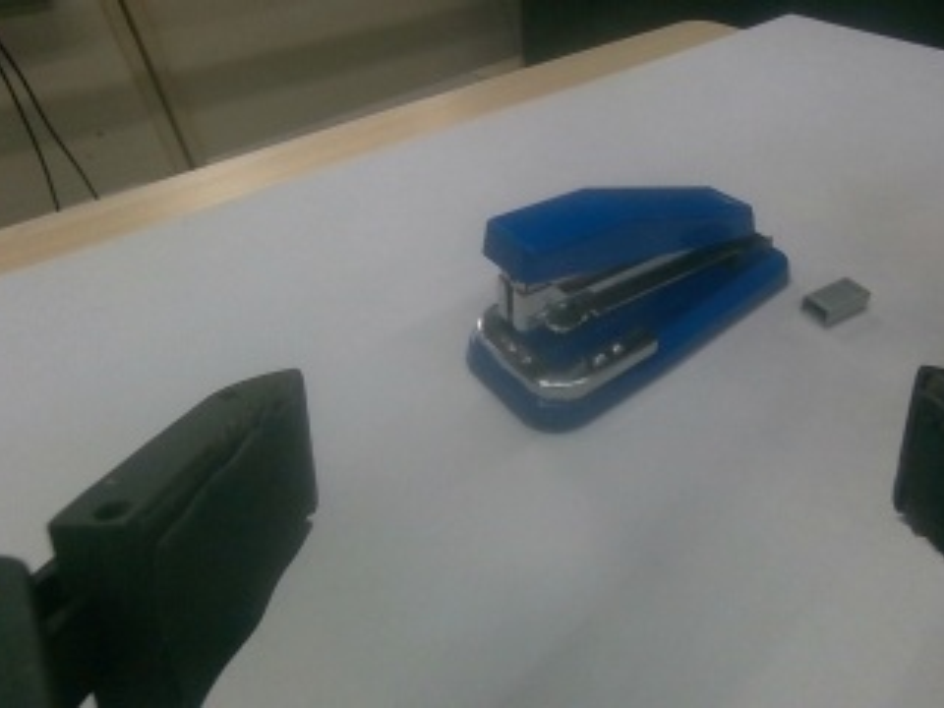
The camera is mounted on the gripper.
1. is the blue stapler over 7 inches wide
True or false?
false
2. depth from camera for the blue stapler
Answer in inches. Roughly is fine. Don't use digits.
nine inches
3. What's the span of the blue stapler along its longest direction in inches? Roughly is fine. Don't use digits.
four inches
